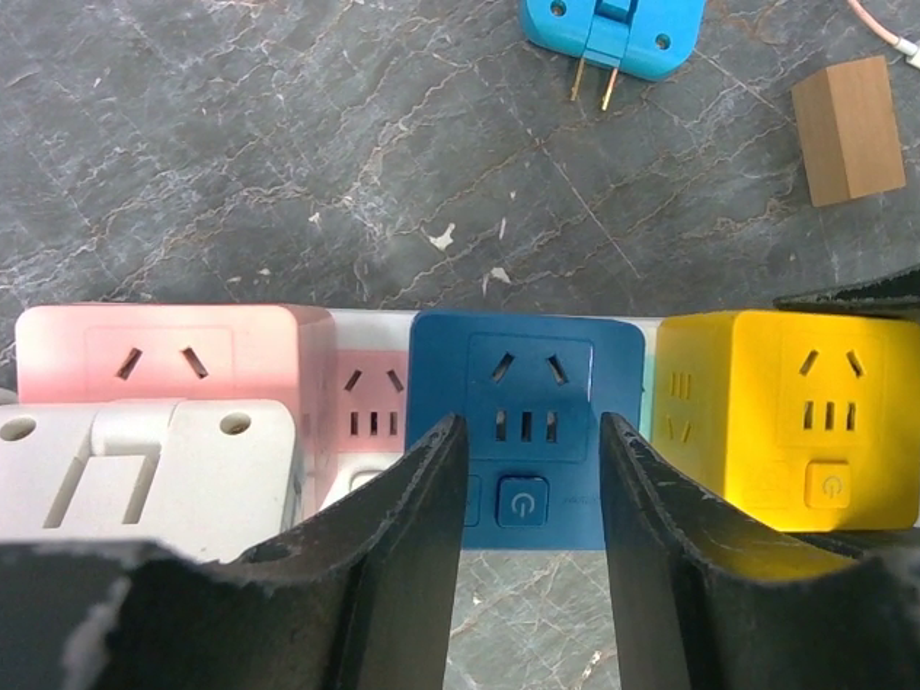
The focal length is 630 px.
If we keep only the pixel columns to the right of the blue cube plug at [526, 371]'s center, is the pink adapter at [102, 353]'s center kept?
no
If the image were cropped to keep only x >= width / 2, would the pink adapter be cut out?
yes
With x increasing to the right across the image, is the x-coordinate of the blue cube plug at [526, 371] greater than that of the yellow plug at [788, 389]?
no
